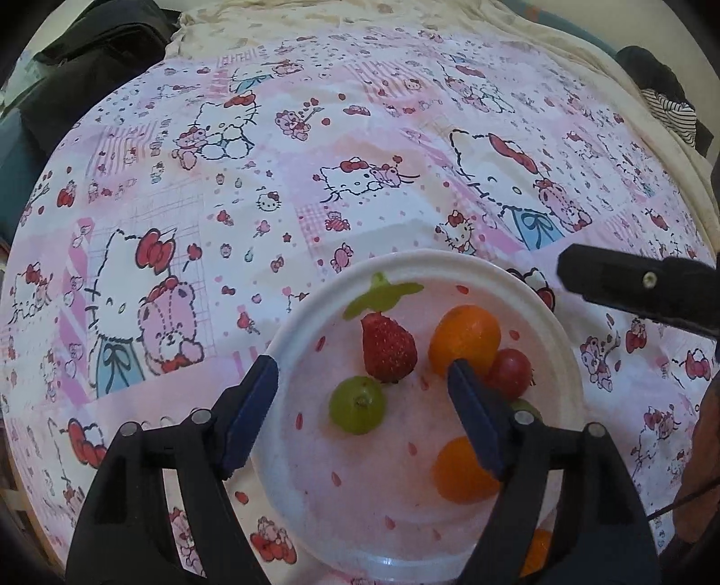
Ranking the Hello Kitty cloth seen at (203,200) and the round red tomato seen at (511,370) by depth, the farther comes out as the Hello Kitty cloth.
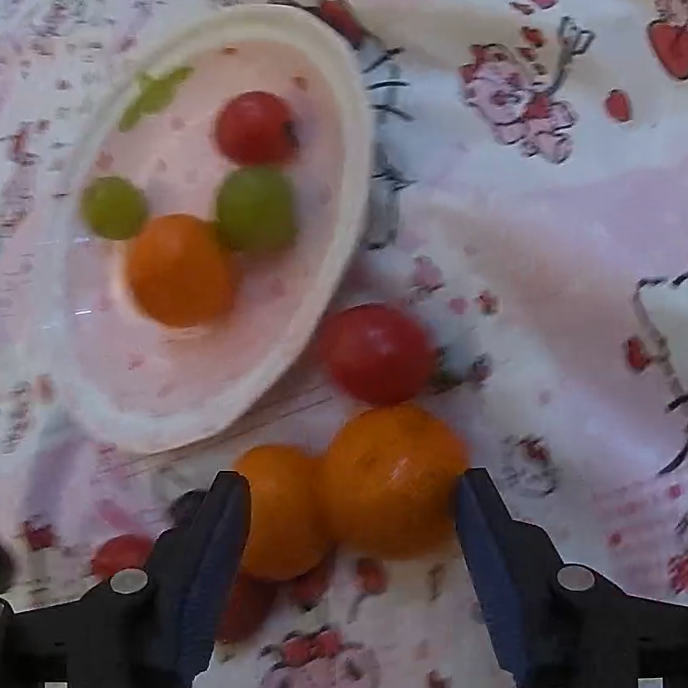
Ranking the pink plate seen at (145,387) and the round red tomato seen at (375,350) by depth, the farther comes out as the pink plate.
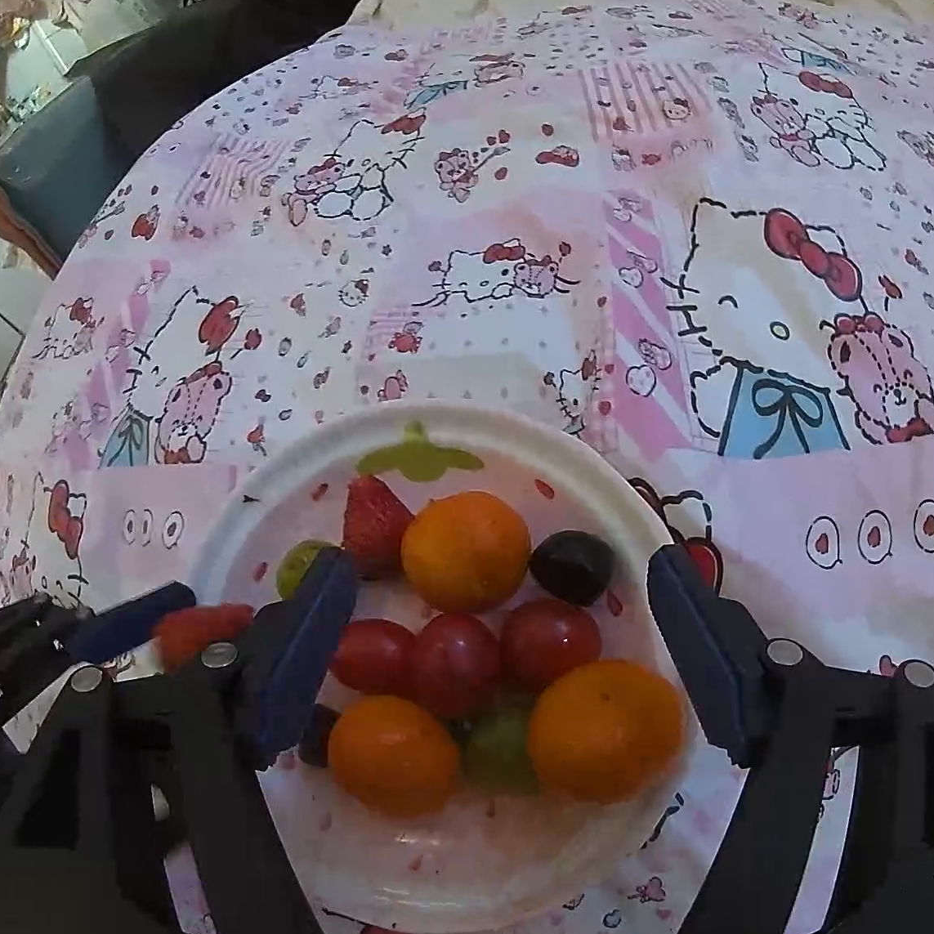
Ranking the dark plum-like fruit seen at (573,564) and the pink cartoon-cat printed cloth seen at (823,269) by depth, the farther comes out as the pink cartoon-cat printed cloth.
